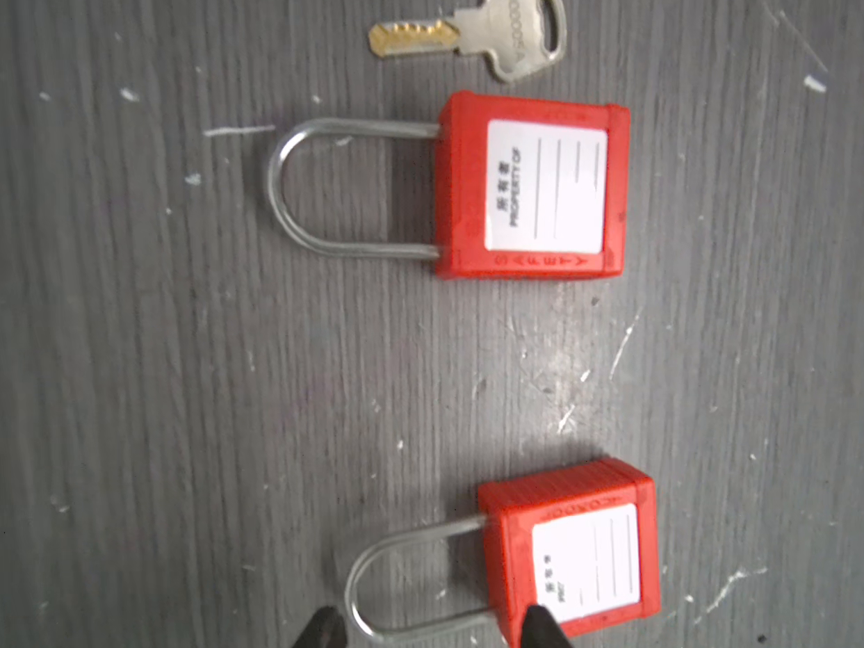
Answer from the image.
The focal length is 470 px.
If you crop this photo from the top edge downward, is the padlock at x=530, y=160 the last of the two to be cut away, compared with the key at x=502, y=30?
yes
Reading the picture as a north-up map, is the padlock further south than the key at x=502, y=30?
yes
